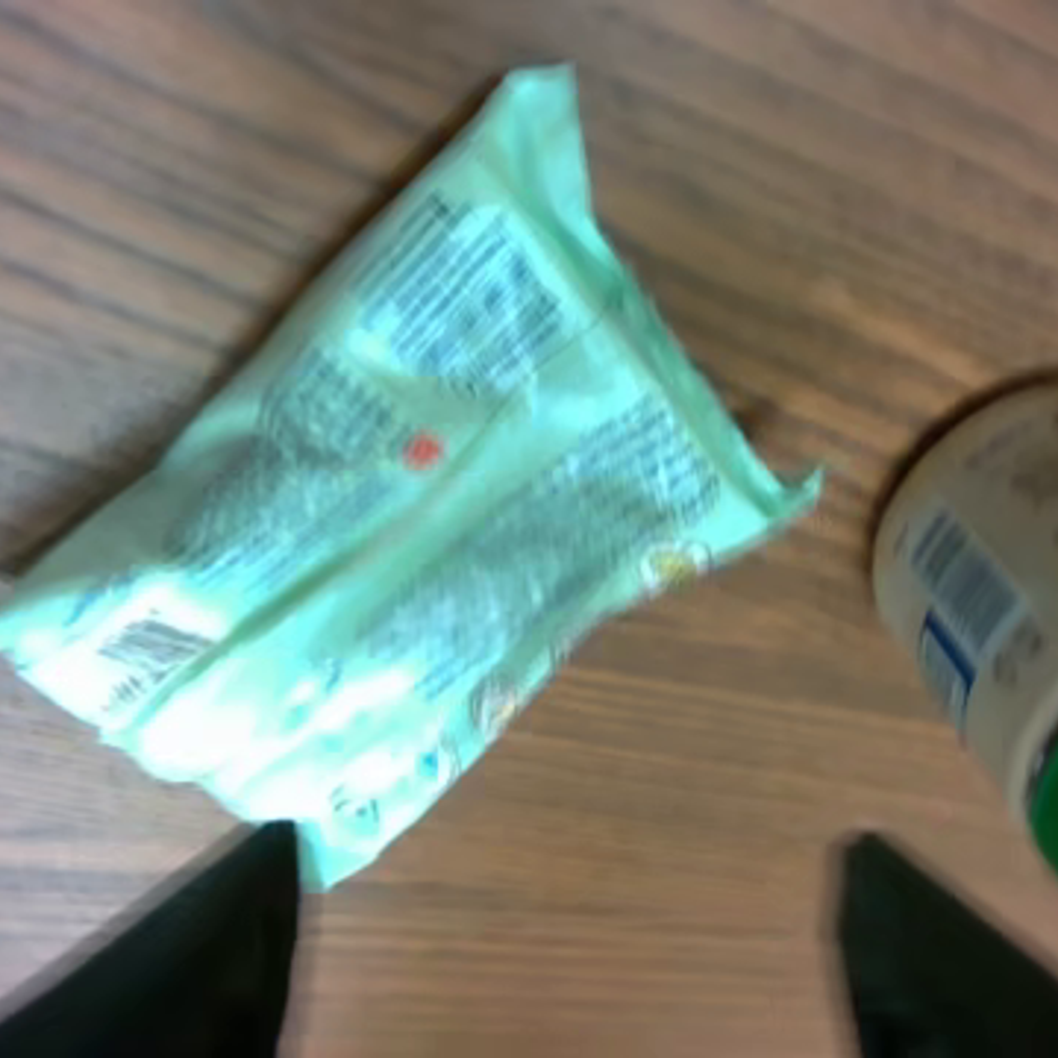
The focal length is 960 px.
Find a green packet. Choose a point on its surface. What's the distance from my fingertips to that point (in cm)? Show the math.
Where the fingertips would meet: at (569, 874), depth: about 9.5 cm
Green packet: at (465, 468), depth: about 13.9 cm
Ahead = object depth - fingertip depth = 13.9 - 9.5 = 4.4 cm
Right of the fingertips: about -1.5 cm
Down from the fingertips: about -4.3 cm
Total distance = sqrt(ahead^2 + right^2 + down^2) = sqrt(4.4^2 + (-1.5)^2 + (-4.3)^2) = 6.3 cm
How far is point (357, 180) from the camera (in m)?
0.135
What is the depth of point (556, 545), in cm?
14.8
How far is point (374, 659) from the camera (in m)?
0.149
